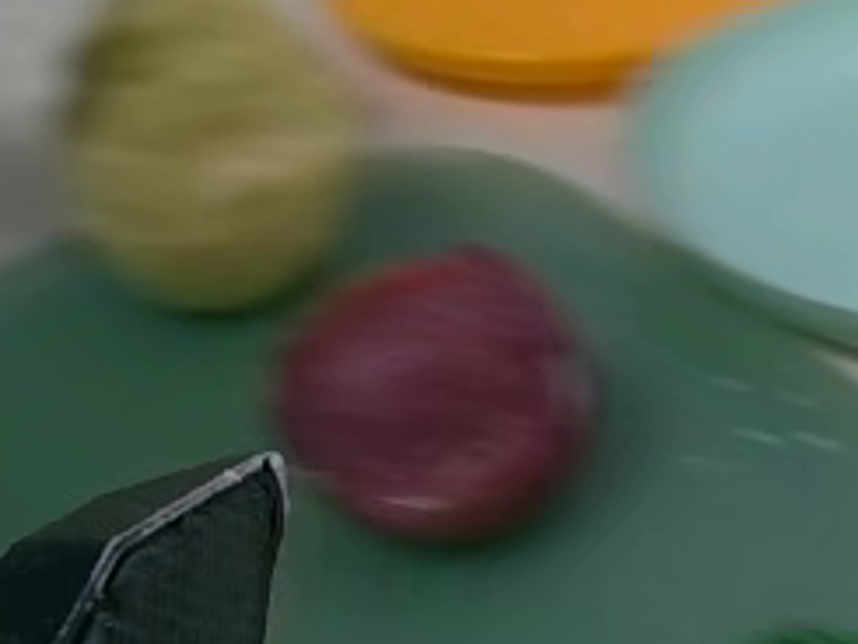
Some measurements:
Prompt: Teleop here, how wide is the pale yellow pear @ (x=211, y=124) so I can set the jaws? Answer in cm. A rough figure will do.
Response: 7

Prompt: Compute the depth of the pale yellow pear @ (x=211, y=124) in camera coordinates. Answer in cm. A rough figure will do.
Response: 32

